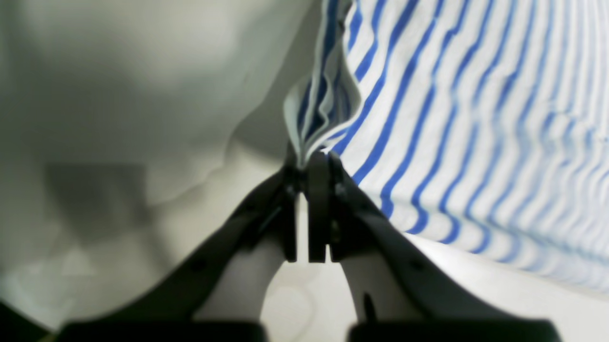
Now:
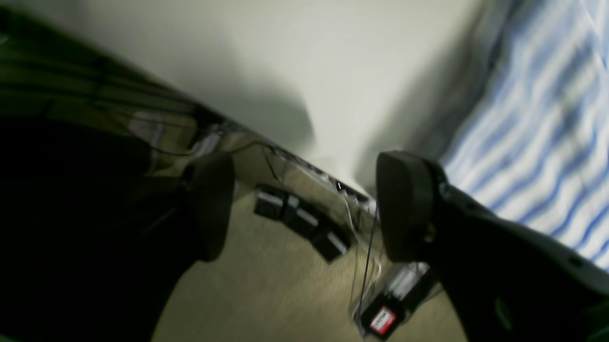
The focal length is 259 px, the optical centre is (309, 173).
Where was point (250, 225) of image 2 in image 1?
hidden
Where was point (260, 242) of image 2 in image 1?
hidden
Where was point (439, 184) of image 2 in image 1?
on the gripper
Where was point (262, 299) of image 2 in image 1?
out of view
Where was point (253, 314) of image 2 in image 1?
out of view
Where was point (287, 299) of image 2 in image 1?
out of view
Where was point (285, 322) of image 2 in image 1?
out of view
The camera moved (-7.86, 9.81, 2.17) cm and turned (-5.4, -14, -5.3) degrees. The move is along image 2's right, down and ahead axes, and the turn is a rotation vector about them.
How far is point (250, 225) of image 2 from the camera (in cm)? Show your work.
Match in image 1: hidden, so can't triangulate
Depth ≈ 97.0 cm
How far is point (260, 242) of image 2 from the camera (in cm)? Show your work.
Match in image 1: hidden, so can't triangulate
Depth ≈ 97.4 cm
